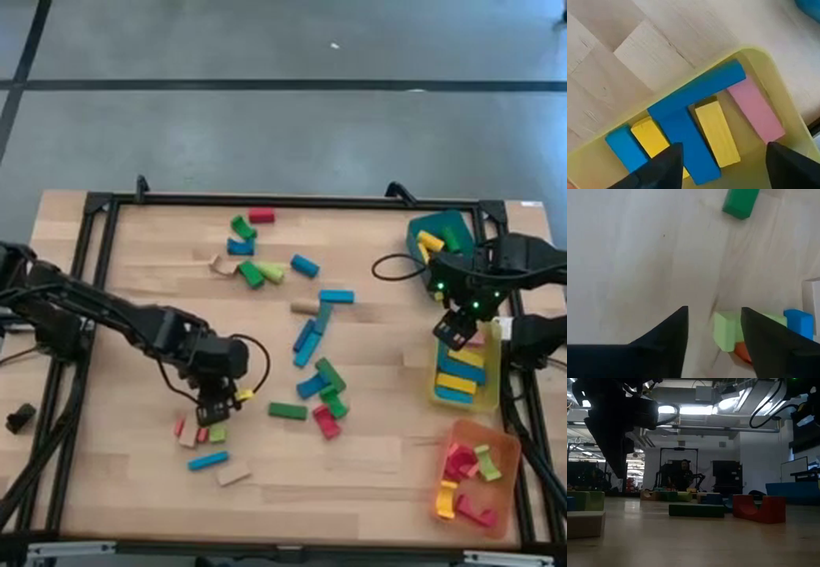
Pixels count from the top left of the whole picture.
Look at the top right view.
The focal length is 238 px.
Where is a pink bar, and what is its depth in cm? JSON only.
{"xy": [755, 109], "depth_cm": 22.6}
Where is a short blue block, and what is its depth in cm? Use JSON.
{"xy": [627, 146], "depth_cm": 24.1}
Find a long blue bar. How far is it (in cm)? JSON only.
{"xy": [689, 98], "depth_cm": 20.6}
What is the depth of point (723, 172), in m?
0.262
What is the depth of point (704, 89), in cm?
20.3
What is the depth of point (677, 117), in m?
0.227
